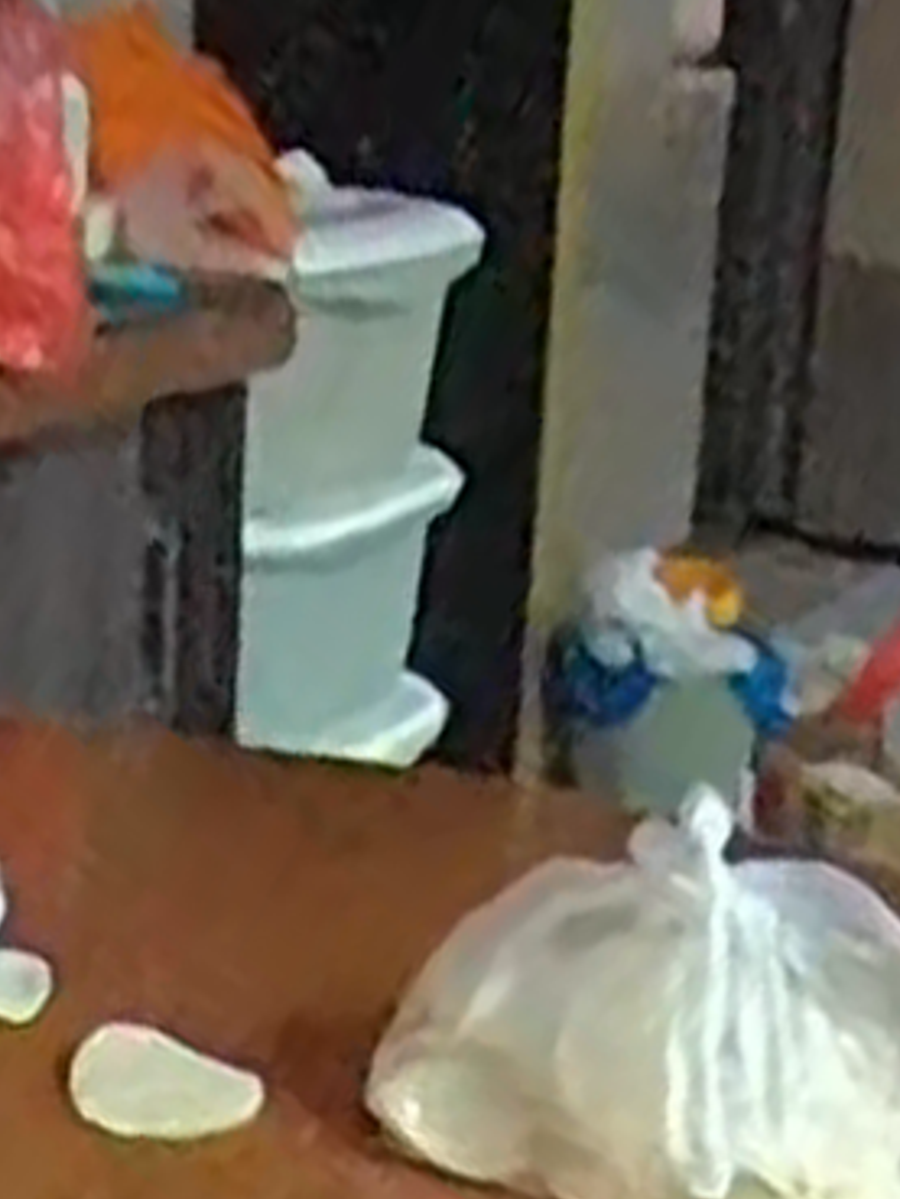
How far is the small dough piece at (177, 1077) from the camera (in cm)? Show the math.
Edges: (78, 1044), (251, 1122)
Actual size ≈ 5.5 cm
Apparent size = √((251 - 78)² + (1122 - 1044)²) = 190 px
Focal length ≈ 2550 px
Distance = focal length × actual size / apparent size = 2550 × 5.5 / 190 = 73.8 cm
